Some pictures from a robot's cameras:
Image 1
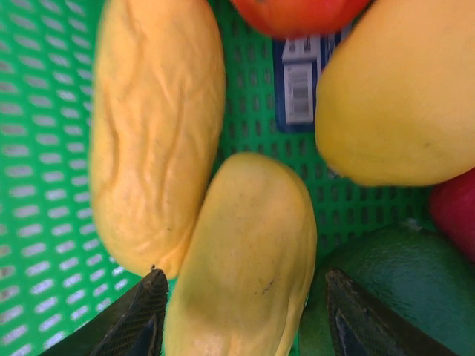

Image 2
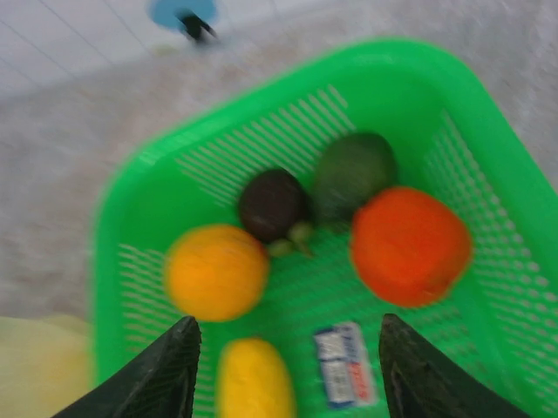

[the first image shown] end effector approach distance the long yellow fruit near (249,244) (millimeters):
5
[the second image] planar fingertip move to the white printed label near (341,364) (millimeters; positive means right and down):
(40, 134)
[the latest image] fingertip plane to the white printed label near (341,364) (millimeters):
100
